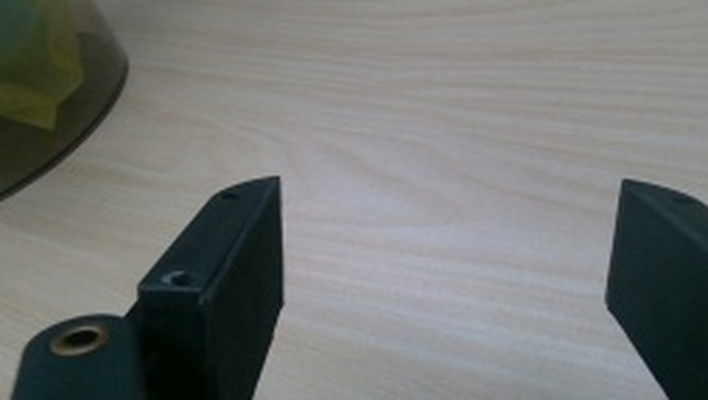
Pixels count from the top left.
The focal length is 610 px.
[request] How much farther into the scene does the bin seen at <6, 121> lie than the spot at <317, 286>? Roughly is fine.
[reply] 3 inches
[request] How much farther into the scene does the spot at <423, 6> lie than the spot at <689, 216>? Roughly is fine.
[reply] 8 inches
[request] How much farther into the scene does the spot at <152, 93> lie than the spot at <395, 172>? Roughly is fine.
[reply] 3 inches
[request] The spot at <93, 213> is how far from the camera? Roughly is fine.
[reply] 10 inches
